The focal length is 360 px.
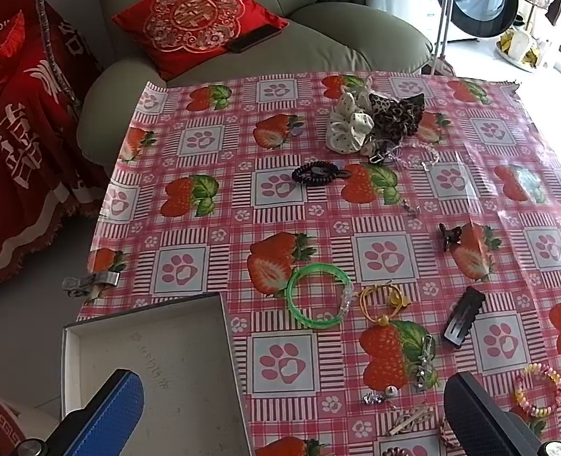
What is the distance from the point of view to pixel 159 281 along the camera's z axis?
43.7 cm

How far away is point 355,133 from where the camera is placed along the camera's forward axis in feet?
1.693

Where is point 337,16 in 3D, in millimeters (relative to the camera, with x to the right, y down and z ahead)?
(174, -690, 1008)

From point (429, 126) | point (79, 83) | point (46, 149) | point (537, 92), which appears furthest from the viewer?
point (537, 92)

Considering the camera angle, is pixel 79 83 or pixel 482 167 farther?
pixel 79 83

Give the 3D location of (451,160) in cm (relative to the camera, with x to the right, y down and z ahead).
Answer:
(26.5, -11.1, 51.1)

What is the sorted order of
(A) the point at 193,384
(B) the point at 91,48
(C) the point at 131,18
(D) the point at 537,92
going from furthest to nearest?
(D) the point at 537,92 → (B) the point at 91,48 → (C) the point at 131,18 → (A) the point at 193,384

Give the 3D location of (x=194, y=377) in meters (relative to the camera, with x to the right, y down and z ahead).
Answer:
(-0.094, 0.159, 0.356)

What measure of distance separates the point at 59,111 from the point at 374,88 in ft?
2.675

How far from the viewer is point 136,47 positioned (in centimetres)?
103.3

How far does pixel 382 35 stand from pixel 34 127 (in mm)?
998

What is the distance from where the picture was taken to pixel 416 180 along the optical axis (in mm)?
495

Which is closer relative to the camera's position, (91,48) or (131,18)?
(131,18)

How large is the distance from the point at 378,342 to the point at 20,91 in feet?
3.420

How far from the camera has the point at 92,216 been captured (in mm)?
1082

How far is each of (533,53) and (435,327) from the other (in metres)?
2.313

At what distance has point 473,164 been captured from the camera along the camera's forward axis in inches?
19.91

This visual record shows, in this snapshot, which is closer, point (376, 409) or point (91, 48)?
point (376, 409)

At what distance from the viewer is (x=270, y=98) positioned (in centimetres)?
63.7

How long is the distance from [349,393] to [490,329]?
184mm

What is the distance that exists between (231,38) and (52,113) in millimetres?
558

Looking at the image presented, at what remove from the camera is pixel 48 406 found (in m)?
0.844

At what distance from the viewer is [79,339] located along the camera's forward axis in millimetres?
389
